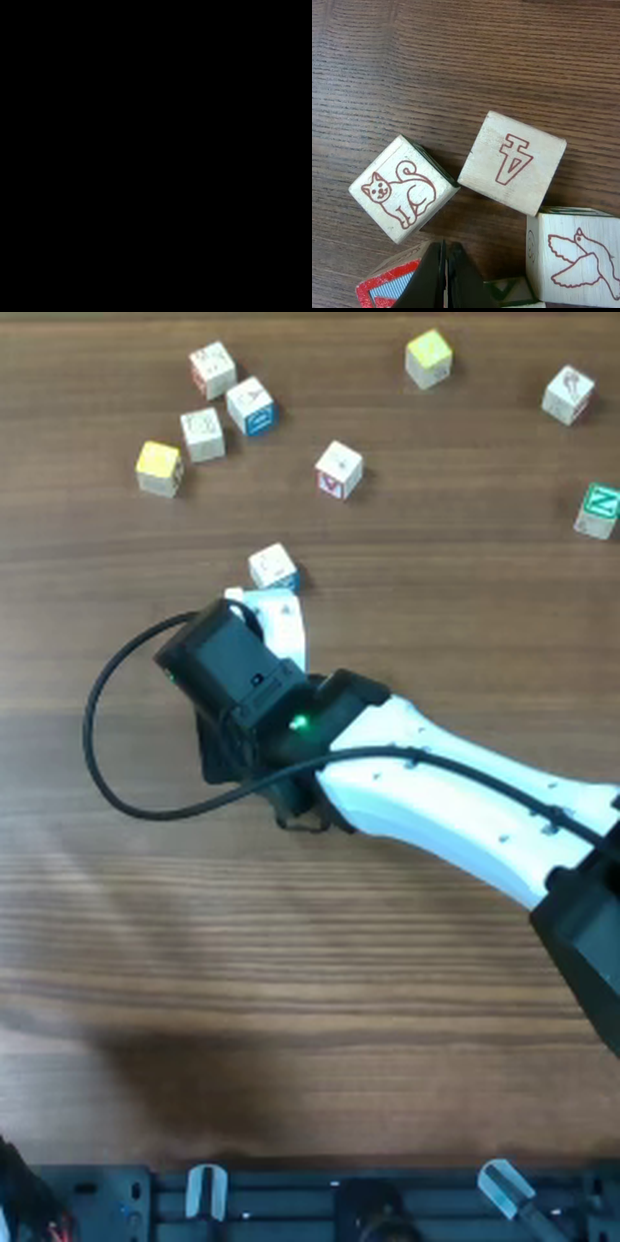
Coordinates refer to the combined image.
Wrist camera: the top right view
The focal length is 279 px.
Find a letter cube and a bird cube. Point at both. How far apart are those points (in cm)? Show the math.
Letter cube: pixel (511, 162), depth ≈ 9.9 cm
Bird cube: pixel (577, 252), depth ≈ 9.4 cm
Difference across the image ≈ 3.7 cm
Depth difference = 9.9 - 9.4 = 0.5 cm
Total distance = √(difference across the image² + depth difference²) = √(3.7² + 0.5²) = 3.7 cm
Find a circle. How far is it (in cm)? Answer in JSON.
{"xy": [531, 246], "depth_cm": 10.9}
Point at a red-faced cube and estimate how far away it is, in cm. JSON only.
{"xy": [387, 289], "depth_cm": 10.2}
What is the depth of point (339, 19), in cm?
14.6
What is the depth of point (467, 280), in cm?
6.6
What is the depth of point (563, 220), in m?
0.096
